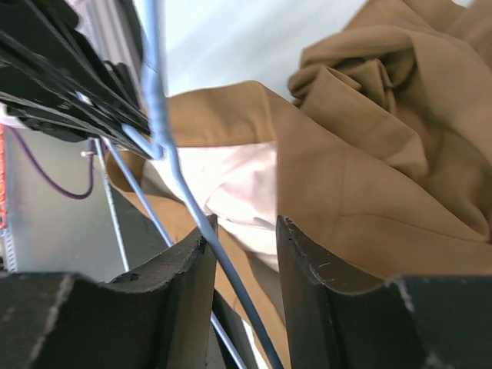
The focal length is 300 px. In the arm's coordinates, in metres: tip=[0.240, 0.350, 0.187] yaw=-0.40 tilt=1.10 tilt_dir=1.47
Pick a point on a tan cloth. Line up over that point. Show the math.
Tan cloth: at (383, 138)
Spot straight below the gripper: (304, 222)
Error right in the image ≈ 0.055 m
Error up in the image ≈ 0.060 m
Image right, in the arm's axes = (cos(yaw), sin(yaw)) = (cos(-0.40), sin(-0.40)) = (0.921, -0.389)
Image up, in the arm's axes = (-sin(yaw), cos(yaw)) = (0.389, 0.921)
Move = error right × image right + error up × image up = 0.055 × (0.921, -0.389) + 0.060 × (0.389, 0.921) = (0.074, 0.034) m
Target = tip + move = (0.240, 0.350) + (0.074, 0.034) = (0.314, 0.384) m
Distance to move = √(0.074² + 0.034²) = 0.081 m
Already lined up (within 0.02 m)? 0.081 ≥ 0.02, so no
